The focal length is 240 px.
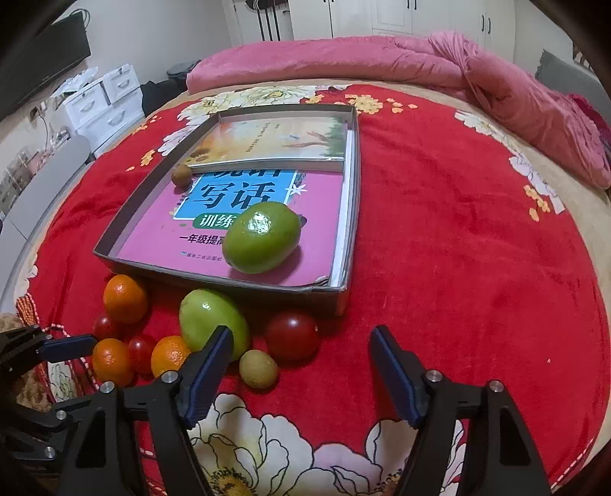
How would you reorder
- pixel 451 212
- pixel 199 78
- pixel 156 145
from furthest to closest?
pixel 199 78 > pixel 156 145 > pixel 451 212

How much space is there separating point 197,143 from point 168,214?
142 mm

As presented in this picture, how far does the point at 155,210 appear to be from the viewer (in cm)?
21.7

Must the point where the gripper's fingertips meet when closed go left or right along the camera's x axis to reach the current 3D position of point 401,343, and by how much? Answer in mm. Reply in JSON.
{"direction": "right", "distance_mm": 57}

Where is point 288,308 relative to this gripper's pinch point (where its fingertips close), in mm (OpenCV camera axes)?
(-10, -12, 7)

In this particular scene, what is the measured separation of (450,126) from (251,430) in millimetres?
432

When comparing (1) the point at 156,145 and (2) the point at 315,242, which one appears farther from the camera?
(1) the point at 156,145

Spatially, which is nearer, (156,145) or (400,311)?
(400,311)

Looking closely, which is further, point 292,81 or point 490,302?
point 292,81

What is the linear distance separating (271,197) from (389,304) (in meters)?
0.138

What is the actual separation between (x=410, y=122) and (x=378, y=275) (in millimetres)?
268

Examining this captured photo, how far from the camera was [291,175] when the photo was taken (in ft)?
0.728

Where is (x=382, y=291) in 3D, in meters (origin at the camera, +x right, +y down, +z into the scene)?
(0.051, 0.016, 0.145)

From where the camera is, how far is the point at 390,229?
17.3 centimetres

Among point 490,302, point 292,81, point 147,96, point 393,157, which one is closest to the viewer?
point 490,302

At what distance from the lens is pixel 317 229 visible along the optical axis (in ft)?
0.594

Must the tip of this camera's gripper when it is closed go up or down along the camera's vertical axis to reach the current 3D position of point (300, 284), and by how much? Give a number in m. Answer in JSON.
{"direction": "up", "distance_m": 0.025}

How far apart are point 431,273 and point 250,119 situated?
332 millimetres

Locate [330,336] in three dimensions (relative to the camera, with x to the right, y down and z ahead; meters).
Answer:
(0.017, 0.042, 0.136)

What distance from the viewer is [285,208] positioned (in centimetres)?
15.0

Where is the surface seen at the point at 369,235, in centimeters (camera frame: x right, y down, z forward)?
(5.0, -2.4, 17.2)

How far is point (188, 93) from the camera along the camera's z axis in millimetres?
629

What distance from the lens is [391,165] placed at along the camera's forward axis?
0.717 feet

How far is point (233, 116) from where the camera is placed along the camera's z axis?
311 millimetres

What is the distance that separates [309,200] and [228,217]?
73 millimetres

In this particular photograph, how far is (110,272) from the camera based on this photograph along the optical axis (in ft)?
0.585

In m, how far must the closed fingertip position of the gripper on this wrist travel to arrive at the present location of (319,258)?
0.056
